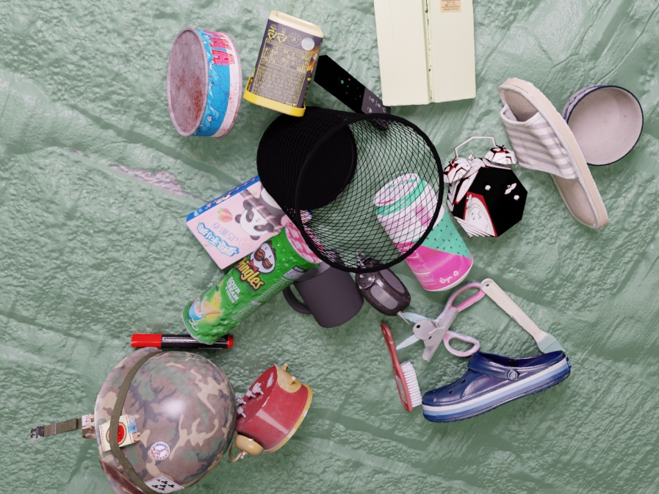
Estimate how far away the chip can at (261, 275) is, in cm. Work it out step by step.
Edges: (189, 333), (305, 242)
True size across the view ≈ 20.9 cm
Size in the image = √((305 − 189)² + (333 − 242)²) = 147 px
Focal length ≈ 670 px
Depth = focal length × true size / size in the image = 670 × 20.9 / 147 = 95.3 cm
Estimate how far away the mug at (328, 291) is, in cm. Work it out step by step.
Edges: (298, 312), (349, 273)
True size across the view ≈ 9.5 cm
Size in the image = √((349 − 298)² + (312 − 273)²) = 64 px
Depth = focal length × true size / size in the image = 670 × 9.5 / 64 = 99.5 cm
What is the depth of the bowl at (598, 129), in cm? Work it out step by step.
Edges: (585, 87), (623, 157)
True size across the view ≈ 11.5 cm
Size in the image = √((623 − 585)² + (157 − 87)²) = 80 px
Depth = focal length × true size / size in the image = 670 × 11.5 / 80 = 96.3 cm
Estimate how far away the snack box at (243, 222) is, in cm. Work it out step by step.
Edges: (202, 246), (272, 197)
True size across the view ≈ 12.0 cm
Size in the image = √((272 − 202)² + (246 − 197)²) = 85 px
Depth = focal length × true size / size in the image = 670 × 12.0 / 85 = 94.6 cm
